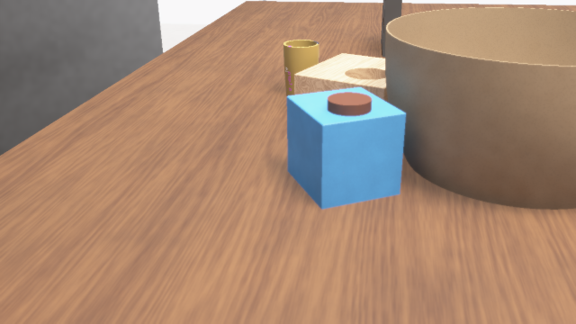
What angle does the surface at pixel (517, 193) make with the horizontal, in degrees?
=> 66
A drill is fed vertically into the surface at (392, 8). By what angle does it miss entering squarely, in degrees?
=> 90
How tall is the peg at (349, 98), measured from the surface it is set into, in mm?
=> 7
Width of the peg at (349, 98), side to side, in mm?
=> 29
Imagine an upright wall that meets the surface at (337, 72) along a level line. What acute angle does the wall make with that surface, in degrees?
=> 90
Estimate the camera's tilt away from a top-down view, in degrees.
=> 66
